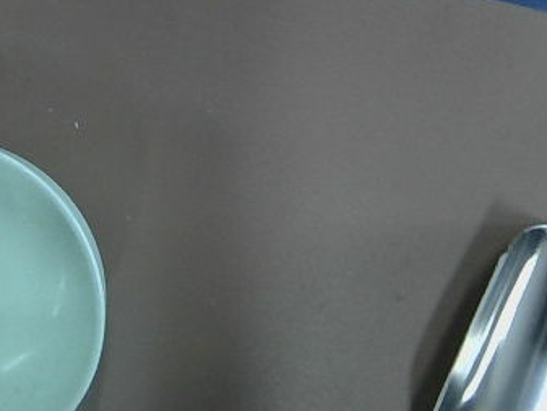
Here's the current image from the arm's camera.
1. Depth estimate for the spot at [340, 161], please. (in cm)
32.7 centimeters
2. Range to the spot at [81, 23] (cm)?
31.6 centimeters
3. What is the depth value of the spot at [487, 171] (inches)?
12.9 inches
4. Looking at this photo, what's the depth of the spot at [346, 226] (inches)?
13.1 inches
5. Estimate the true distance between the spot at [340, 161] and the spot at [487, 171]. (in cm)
6.1 centimeters
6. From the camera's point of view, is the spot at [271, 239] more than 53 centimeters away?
Nope
